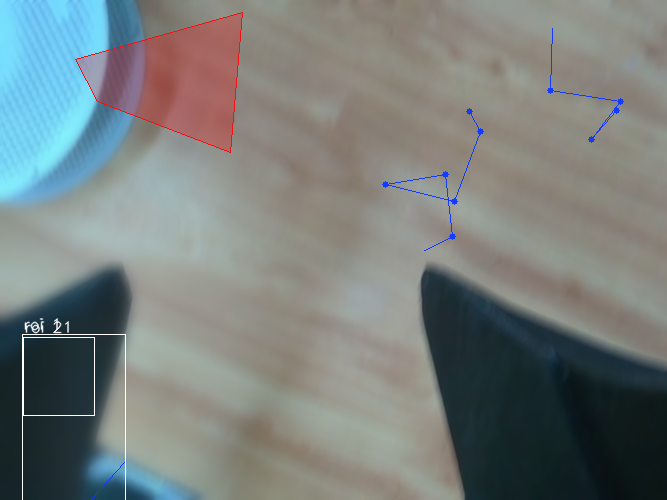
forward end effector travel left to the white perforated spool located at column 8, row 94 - 0.154 m.
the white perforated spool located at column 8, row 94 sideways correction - Left 0.147 m.
